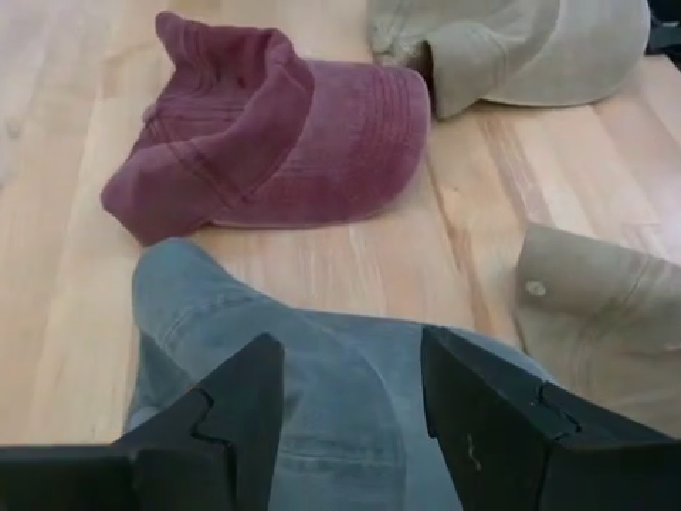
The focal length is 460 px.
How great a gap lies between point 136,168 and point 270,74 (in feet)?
0.306

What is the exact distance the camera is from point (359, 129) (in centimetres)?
27.7

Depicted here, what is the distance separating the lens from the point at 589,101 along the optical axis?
36.3cm

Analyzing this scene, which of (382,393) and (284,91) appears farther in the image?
(284,91)

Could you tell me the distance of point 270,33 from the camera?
0.927ft

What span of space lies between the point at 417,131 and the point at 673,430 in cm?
20.1

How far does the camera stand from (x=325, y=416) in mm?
160

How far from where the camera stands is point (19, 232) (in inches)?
10.46

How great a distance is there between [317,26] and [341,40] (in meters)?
0.029

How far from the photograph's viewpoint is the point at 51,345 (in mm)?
230

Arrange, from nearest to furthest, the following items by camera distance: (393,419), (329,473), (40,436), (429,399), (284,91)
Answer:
(429,399) → (329,473) → (393,419) → (40,436) → (284,91)

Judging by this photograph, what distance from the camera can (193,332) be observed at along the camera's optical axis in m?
0.181

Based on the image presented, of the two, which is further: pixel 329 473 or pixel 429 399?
pixel 329 473

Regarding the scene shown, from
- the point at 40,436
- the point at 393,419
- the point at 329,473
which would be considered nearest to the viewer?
the point at 329,473

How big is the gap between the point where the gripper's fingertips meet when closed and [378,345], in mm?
104

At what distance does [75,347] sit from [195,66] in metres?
0.203

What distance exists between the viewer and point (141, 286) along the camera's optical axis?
0.205m

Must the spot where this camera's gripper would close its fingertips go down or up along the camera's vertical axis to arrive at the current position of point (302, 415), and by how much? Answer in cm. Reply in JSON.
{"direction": "down", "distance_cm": 3.6}

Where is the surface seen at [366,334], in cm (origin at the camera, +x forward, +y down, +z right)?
(21.8, 3.7, 1.2)

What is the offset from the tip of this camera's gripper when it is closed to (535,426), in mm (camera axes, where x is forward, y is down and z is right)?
(-47, 3, 24)

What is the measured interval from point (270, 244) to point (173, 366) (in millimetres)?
107

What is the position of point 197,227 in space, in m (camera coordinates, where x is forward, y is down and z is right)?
(0.271, -0.017, -0.086)

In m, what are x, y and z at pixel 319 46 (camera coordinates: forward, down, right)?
(0.385, -0.175, -0.018)

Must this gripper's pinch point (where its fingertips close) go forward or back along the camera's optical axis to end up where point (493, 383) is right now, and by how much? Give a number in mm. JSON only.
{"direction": "back", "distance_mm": 34}

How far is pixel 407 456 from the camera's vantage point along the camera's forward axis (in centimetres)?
17.3

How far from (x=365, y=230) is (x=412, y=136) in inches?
2.49

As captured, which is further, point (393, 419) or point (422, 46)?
point (422, 46)
